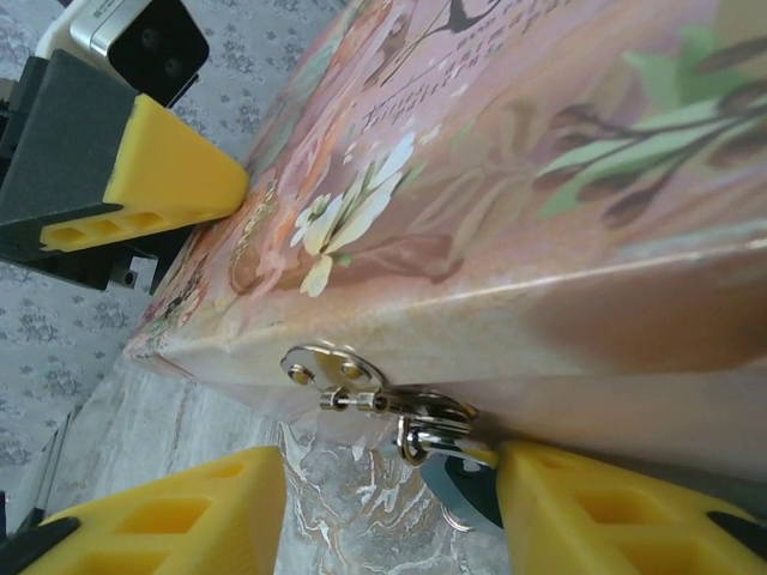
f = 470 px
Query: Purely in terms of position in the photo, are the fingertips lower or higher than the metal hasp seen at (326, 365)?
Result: lower
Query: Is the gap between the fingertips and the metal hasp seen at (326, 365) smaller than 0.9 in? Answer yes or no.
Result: no
